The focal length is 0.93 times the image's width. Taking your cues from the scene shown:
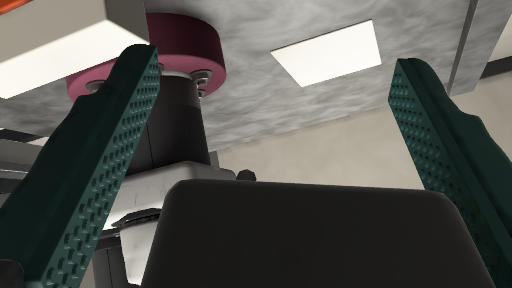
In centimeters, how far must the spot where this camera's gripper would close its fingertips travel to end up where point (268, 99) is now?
64.9

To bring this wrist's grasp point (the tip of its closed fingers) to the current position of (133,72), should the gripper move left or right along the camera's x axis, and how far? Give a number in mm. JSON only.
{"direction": "left", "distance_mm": 44}

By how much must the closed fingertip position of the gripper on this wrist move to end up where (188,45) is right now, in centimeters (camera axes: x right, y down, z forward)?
(-7.2, -7.1, 29.6)

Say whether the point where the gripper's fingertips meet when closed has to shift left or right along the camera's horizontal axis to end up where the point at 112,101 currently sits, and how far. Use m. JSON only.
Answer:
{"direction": "left", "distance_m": 0.045}

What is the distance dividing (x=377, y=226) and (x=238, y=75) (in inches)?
24.96

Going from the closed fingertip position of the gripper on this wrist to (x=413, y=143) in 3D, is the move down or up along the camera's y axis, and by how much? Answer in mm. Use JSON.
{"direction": "down", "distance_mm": 24}

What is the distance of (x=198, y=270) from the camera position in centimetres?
4.1

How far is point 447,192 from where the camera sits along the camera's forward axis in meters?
0.113

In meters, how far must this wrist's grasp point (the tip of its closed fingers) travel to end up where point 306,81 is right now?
0.590

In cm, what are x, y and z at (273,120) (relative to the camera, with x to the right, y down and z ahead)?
(3.5, -4.7, 96.5)

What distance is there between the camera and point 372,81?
2.728ft

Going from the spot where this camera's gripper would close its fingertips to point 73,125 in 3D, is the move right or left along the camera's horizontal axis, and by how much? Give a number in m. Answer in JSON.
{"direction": "left", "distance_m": 0.051}

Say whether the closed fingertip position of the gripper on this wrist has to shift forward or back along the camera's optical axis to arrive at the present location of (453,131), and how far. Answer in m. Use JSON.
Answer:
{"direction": "back", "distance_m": 0.044}

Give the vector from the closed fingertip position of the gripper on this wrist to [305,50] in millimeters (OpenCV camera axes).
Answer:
(57, -97, 453)

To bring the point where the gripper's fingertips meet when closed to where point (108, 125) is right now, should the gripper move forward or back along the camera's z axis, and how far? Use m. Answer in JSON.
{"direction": "back", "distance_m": 0.048}

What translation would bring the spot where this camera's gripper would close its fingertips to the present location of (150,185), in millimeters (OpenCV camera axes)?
(-104, 63, 273)

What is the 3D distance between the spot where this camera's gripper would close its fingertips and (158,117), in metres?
0.317

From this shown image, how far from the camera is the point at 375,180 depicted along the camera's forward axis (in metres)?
4.225

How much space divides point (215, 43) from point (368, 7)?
0.591 feet

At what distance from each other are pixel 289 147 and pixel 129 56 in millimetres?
4375
